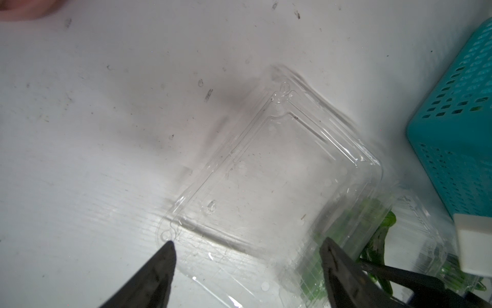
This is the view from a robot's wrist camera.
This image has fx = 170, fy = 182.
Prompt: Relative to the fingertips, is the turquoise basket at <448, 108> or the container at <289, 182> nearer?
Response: the container

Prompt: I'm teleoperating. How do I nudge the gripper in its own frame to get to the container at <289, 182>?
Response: right 1.8 inches, down 0.8 inches, forward 3.4 inches

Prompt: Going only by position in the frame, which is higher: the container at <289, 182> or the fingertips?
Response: the container at <289, 182>

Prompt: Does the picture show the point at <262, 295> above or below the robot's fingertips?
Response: below

